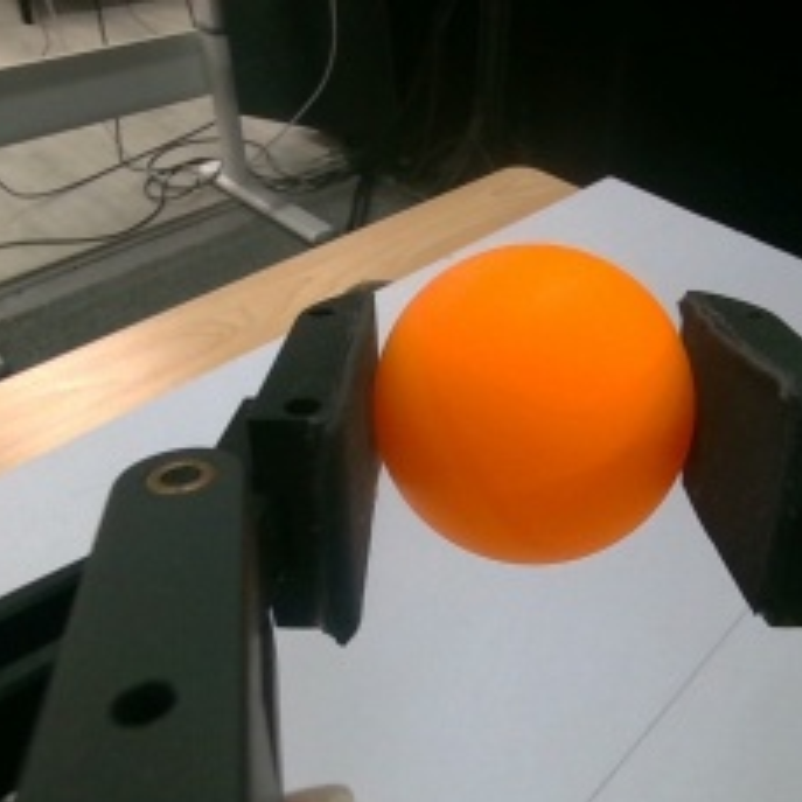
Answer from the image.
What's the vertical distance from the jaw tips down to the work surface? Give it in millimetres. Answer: 213 mm
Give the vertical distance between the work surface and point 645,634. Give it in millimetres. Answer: 0 mm
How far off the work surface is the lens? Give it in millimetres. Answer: 282 mm
